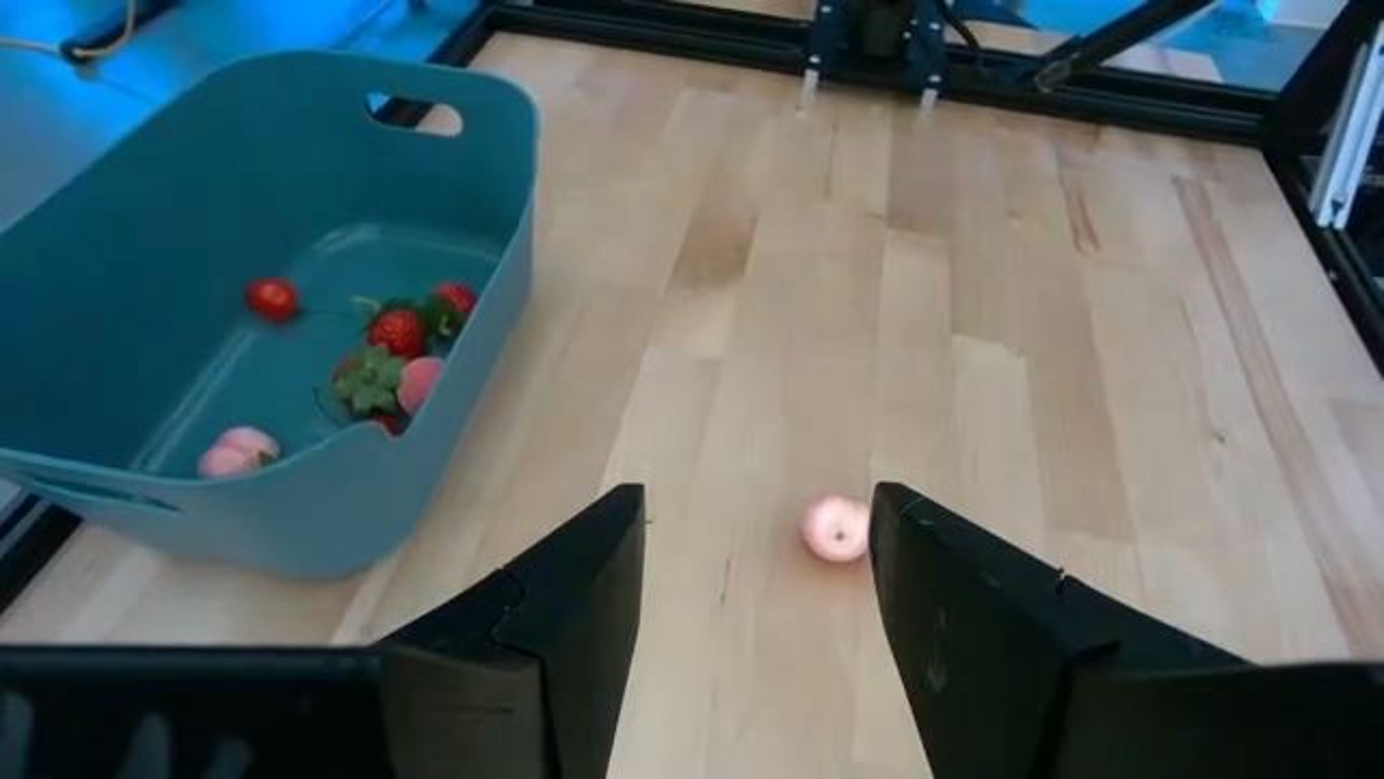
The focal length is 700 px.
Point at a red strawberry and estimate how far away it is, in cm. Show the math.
Location: (396, 332)
Opposite edges: (366, 334), (424, 334)
Size in pixels = 424 - 366 = 58 px
True size ~ 3.1 cm
Distance from the camera = focal length * true size / size in pixels = 700 * 3.1 / 58 = 37.4 cm
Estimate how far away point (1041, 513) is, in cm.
37.5
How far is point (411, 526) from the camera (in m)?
0.341
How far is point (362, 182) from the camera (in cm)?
45.4
